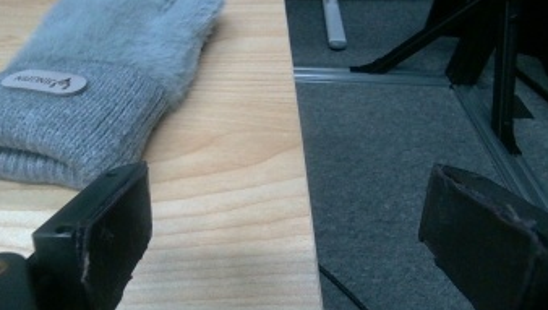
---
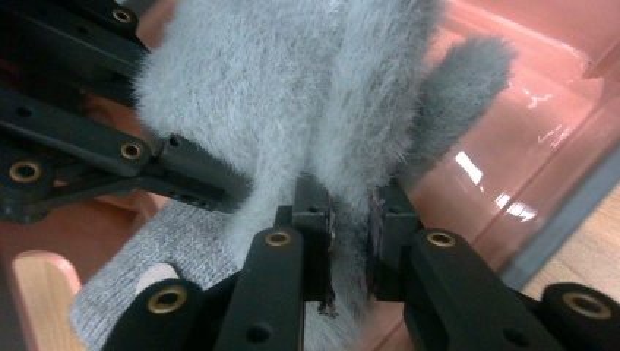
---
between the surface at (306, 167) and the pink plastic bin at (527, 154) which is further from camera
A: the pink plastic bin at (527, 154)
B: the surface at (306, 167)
A
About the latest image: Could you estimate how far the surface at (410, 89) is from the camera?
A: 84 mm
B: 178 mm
A
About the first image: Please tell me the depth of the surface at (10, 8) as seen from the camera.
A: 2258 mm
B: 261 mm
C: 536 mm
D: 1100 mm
B
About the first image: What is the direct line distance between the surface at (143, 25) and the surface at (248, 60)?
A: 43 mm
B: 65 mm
B
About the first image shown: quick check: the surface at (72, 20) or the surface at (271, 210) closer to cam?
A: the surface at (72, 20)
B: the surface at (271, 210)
B
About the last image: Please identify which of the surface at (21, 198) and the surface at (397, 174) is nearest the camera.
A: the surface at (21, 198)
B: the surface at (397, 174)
A
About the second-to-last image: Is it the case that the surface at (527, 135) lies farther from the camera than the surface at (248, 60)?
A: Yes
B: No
A
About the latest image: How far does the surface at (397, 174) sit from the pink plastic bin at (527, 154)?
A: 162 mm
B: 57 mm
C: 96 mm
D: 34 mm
C
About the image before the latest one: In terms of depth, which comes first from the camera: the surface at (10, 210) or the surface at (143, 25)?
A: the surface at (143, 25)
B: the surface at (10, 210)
B
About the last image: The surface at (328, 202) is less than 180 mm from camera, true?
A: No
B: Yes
B
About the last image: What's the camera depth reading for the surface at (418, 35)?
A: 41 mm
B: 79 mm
B
